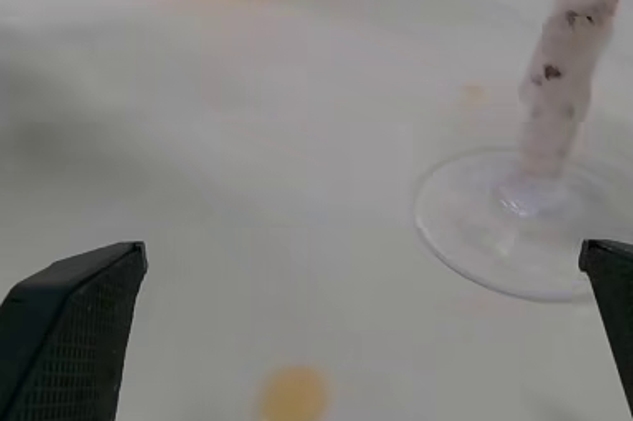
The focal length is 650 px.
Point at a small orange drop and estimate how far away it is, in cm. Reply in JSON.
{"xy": [293, 403], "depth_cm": 15.9}
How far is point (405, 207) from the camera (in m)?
0.221
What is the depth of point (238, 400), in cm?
16.0
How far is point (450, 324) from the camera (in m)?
0.182
